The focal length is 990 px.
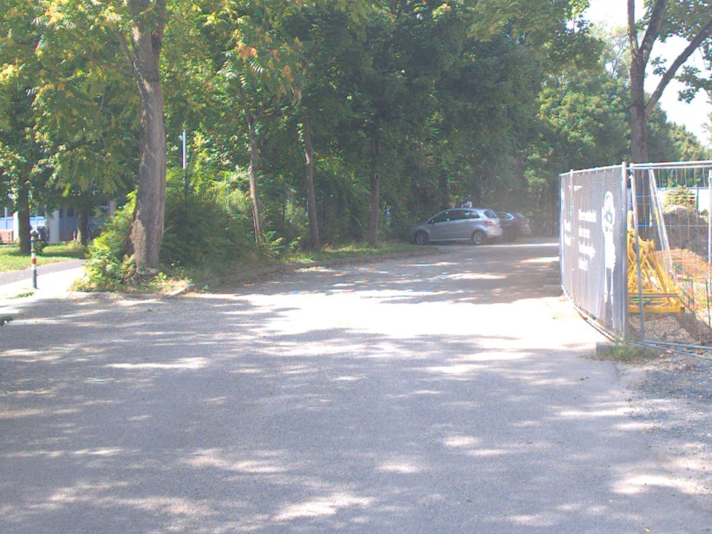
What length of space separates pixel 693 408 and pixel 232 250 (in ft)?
52.4

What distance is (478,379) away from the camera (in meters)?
9.18

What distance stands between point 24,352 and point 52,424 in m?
3.88

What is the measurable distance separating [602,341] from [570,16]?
8.64 metres

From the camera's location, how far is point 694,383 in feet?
28.6

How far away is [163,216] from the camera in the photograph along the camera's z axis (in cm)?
1793

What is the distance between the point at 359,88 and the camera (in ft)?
89.6

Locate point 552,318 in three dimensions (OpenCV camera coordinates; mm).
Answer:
(2772, 695, 13955)

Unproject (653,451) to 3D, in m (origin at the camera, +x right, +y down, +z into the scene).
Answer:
(1.96, 1.16, 6.49)

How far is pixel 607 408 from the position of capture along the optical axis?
781cm

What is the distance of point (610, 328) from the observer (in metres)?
11.5

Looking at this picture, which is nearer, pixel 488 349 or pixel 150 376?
pixel 150 376

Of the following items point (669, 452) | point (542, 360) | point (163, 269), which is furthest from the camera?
point (163, 269)

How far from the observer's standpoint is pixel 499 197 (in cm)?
6158

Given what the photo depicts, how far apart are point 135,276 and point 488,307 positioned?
20.7 ft

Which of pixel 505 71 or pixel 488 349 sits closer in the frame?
pixel 488 349

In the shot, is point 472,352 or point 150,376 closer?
point 150,376

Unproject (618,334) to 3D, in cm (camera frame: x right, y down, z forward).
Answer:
(294, 73, 1100)

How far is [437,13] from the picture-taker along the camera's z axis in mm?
27033

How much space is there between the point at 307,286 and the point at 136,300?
3.77m

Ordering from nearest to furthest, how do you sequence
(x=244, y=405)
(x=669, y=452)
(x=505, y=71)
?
(x=669, y=452)
(x=244, y=405)
(x=505, y=71)

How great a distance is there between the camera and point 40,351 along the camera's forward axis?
11051 millimetres

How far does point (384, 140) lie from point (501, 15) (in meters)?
12.5
